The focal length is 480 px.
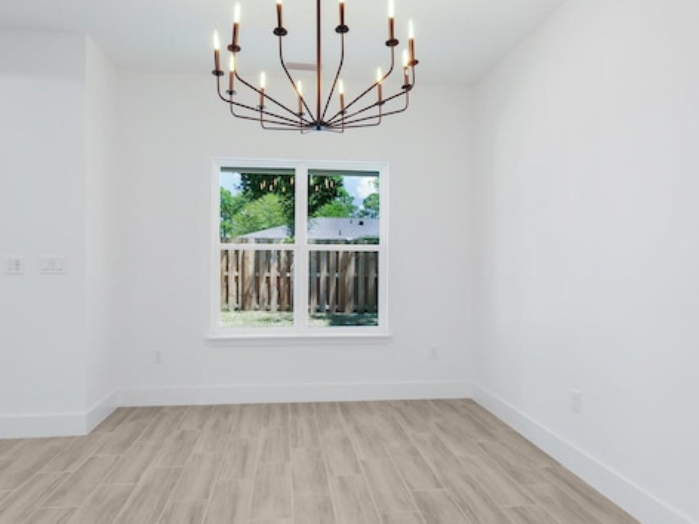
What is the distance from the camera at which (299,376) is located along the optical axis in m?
4.26

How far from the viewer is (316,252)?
14.8 feet

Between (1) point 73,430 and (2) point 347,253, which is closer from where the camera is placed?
(1) point 73,430

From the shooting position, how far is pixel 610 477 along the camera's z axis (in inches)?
99.9

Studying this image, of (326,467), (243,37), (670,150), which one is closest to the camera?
(670,150)

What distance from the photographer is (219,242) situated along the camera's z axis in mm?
4323

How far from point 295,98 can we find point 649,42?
280 cm

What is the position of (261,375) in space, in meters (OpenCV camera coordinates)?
(-0.78, 1.00, 4.21)

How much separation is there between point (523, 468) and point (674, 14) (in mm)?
2480

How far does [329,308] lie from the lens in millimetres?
4515

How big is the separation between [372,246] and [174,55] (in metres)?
2.31

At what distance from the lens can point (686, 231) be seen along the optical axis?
211 cm

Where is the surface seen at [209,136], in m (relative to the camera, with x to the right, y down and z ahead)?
(-1.22, -1.09, 4.18)

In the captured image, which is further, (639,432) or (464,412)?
(464,412)

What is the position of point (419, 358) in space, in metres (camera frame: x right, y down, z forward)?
(0.64, 0.89, 4.42)

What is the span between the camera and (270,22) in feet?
10.7

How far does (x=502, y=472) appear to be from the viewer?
2.82 metres

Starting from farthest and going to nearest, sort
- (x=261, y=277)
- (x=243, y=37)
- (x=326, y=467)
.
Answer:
(x=261, y=277) → (x=243, y=37) → (x=326, y=467)

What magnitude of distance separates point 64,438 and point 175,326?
1167mm

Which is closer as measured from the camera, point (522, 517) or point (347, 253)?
point (522, 517)

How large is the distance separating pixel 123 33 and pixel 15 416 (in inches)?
111

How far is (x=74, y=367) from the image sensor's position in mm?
3397

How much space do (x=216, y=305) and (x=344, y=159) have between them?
1745 millimetres
